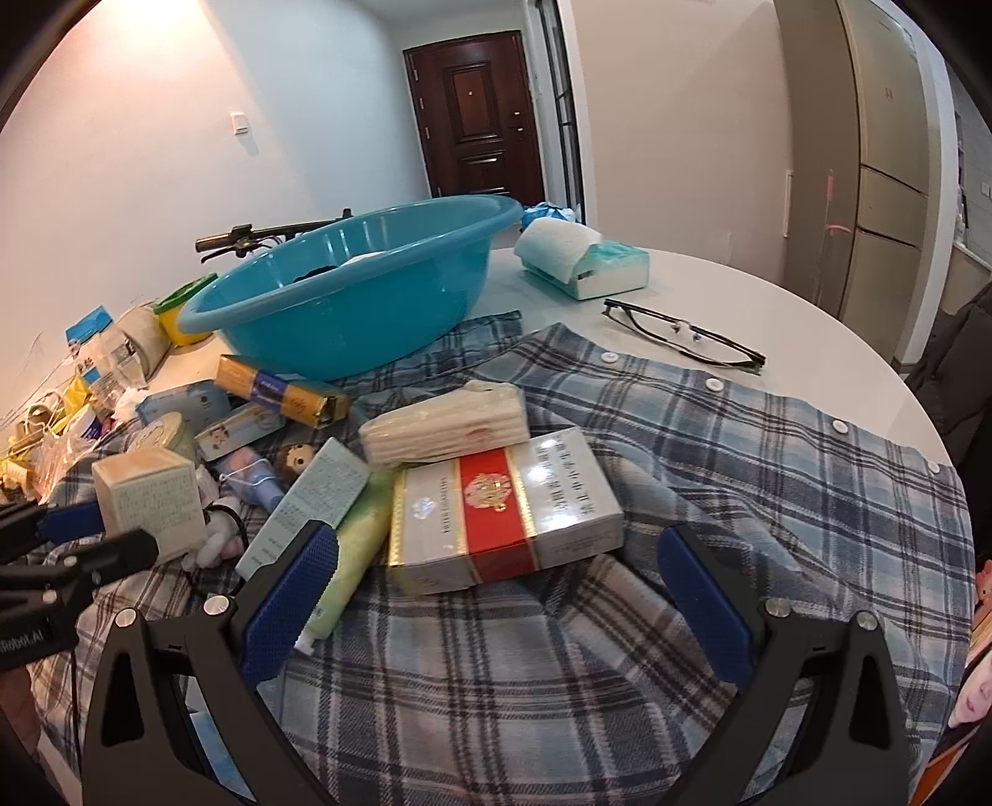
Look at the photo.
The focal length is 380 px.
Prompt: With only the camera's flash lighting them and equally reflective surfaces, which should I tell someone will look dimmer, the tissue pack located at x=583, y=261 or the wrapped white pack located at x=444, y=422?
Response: The tissue pack

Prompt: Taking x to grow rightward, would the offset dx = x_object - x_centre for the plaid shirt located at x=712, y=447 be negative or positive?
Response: Positive

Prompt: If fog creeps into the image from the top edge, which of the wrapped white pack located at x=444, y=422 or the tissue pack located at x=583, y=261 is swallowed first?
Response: The tissue pack

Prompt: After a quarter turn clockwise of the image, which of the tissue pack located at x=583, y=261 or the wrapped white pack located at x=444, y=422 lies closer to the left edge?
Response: The wrapped white pack

